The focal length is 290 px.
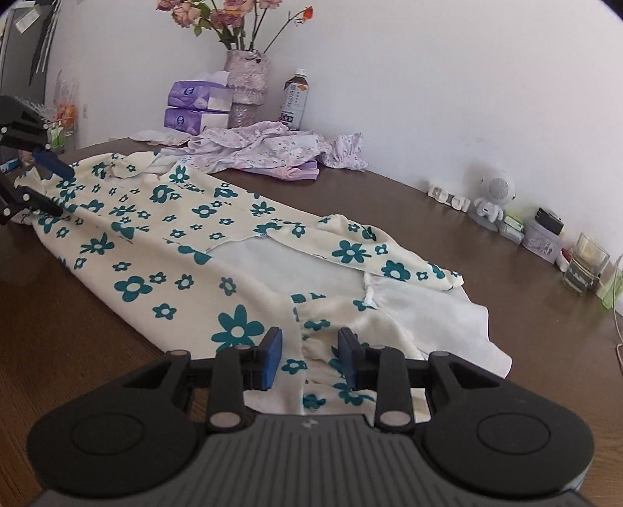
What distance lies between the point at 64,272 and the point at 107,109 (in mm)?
1422

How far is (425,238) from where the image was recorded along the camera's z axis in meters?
0.40

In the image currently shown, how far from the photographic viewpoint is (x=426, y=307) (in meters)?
0.22

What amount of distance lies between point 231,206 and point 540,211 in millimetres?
667

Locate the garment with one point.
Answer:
[175, 242]

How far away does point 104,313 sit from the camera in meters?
0.16

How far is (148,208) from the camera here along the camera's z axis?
0.29 m

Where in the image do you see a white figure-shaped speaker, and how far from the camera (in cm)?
[494, 195], 52.8 cm

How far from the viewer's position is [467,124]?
545 millimetres

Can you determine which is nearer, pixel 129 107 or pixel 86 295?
pixel 86 295

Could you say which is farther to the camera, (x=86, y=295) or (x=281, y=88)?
(x=281, y=88)

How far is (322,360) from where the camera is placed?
148 mm

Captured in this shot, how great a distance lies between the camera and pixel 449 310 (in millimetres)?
232

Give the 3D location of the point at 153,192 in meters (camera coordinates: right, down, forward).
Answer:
(-0.193, -0.088, 0.312)

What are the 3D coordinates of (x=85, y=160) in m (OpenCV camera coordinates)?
(-0.315, -0.145, 0.295)

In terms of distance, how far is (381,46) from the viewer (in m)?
0.54

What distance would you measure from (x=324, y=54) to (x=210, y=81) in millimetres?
294

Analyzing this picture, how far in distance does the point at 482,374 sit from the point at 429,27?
75.0 centimetres

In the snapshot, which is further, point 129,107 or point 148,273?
point 129,107
